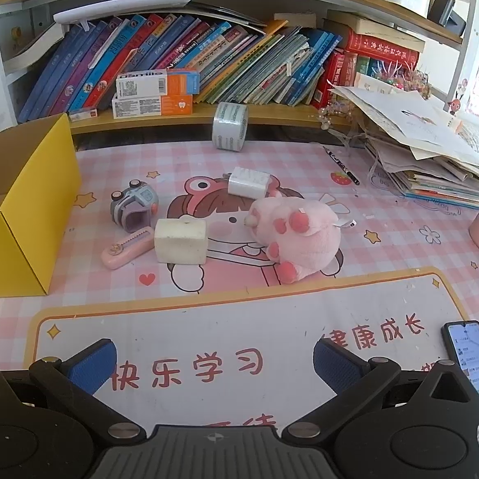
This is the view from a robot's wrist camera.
How broad is the white block located at <181, 240>? Reply in plain English. It's about 2.1 inches across.
What's the z-distance of the pink plush pig located at <299, 231> from the camera? Reply in plain English. 11.0 inches, roughly.
